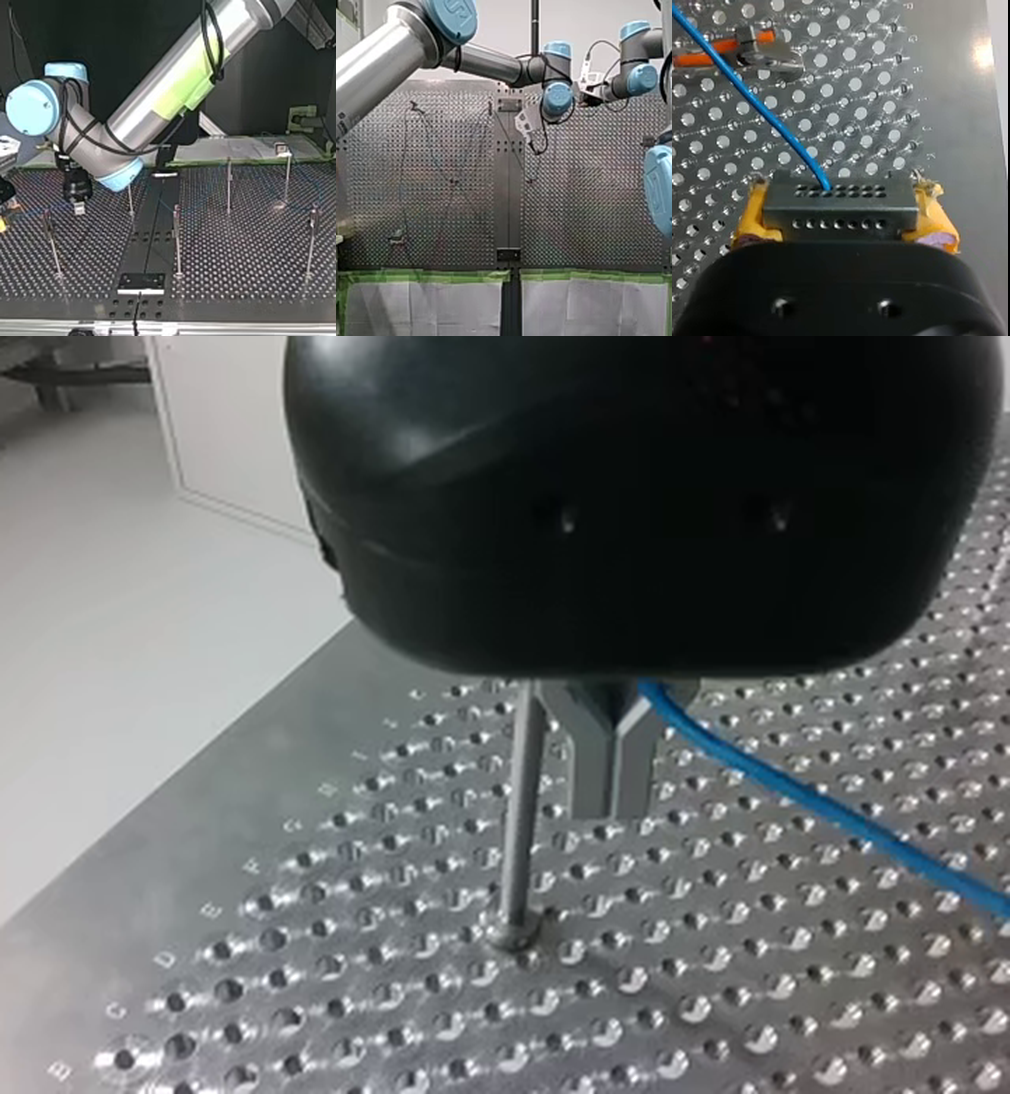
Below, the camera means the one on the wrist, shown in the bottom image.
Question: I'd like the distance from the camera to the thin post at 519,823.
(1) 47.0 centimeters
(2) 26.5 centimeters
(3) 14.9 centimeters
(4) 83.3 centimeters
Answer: 2

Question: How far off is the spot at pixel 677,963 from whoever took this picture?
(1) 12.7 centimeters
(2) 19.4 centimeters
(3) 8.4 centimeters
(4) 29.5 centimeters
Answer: 4

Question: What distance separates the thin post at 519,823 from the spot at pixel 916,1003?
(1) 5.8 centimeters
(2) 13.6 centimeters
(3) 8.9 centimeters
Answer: 2

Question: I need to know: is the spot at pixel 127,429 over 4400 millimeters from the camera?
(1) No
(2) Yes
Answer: 1

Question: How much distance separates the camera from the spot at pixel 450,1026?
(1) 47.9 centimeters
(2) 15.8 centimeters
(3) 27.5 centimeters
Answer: 3

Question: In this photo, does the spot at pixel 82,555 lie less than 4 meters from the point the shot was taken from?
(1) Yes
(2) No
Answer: 1

